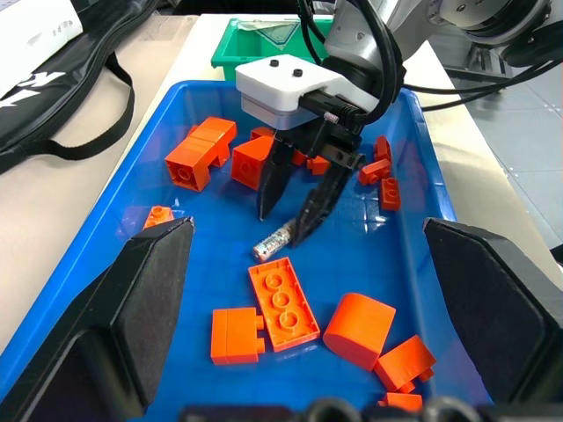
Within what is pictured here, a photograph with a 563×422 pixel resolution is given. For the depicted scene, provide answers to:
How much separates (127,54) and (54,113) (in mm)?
197

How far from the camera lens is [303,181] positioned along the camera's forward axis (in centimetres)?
30.8

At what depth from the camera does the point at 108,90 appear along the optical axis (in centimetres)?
43.5

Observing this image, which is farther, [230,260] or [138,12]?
[138,12]

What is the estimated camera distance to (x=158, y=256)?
7.6 centimetres

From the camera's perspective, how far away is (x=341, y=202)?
29.1cm

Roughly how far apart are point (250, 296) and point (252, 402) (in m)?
0.06

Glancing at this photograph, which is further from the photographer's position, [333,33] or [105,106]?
[105,106]

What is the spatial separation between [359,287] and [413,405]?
0.08 meters

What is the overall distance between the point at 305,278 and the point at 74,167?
0.25m

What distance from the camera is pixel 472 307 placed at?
0.252ft

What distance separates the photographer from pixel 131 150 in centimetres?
25.9

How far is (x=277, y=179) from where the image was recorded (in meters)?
0.27

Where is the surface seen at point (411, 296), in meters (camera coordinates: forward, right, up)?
(0.226, 0.085, -0.055)

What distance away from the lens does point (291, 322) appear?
0.21m

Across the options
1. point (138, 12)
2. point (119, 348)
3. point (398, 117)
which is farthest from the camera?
point (138, 12)

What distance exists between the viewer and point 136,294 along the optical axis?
0.216ft

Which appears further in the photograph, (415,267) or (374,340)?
(415,267)

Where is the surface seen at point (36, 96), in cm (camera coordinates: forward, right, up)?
(37.7, -26.4, 12.6)

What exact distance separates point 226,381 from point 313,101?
165mm

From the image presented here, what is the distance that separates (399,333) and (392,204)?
105 mm

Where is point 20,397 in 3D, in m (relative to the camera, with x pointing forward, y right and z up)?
(0.051, -0.038, -0.028)

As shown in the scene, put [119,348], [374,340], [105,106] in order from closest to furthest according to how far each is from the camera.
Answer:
[119,348], [374,340], [105,106]
